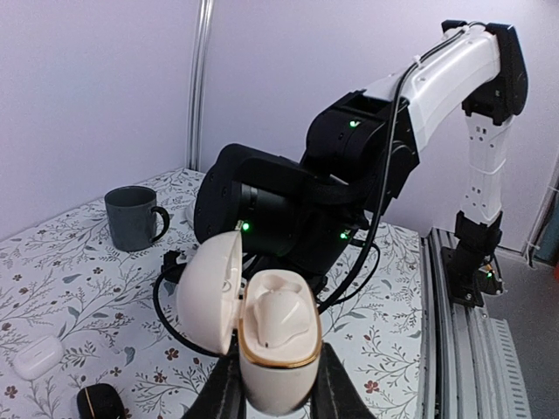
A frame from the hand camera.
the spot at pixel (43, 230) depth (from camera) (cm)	45.9
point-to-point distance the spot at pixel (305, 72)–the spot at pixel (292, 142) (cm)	19.0
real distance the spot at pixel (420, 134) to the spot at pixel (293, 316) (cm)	19.9
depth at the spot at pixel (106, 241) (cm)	47.5
